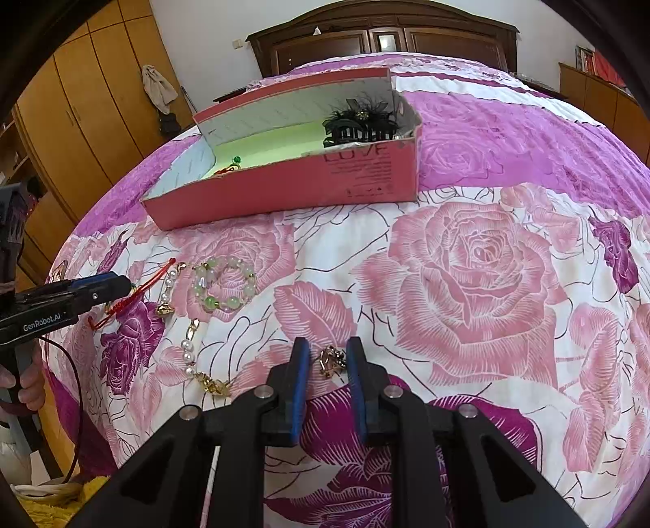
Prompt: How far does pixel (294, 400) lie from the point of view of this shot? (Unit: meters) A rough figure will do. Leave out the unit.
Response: 0.07

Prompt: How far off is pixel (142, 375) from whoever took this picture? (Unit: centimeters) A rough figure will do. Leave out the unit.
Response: 13

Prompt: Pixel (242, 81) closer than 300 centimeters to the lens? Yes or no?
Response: yes

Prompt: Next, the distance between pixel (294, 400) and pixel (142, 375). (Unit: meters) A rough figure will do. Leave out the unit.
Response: 0.13

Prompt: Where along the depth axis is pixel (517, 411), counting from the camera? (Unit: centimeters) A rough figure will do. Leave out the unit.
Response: 7

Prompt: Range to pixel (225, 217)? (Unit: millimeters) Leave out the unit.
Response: 210

